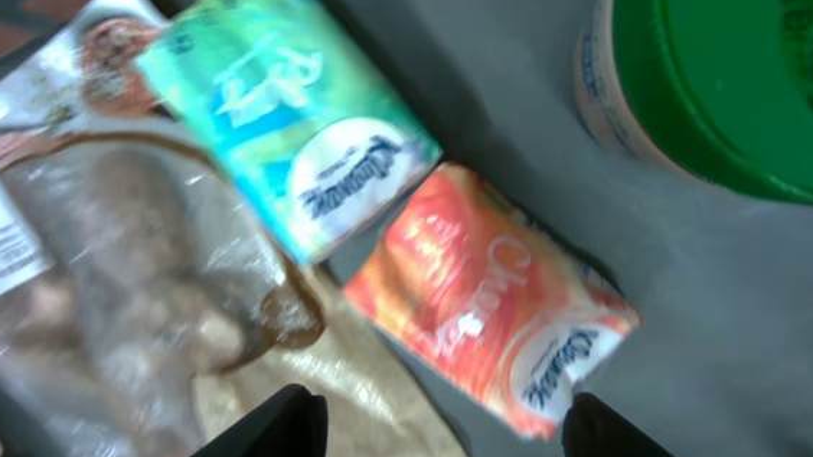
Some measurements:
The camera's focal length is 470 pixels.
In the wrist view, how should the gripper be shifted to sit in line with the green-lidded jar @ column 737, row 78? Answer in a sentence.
It needs 1.6 inches to the right and 2.6 inches up.
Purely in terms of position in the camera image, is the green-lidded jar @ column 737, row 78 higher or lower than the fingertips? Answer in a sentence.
The green-lidded jar @ column 737, row 78 is higher in the camera image.
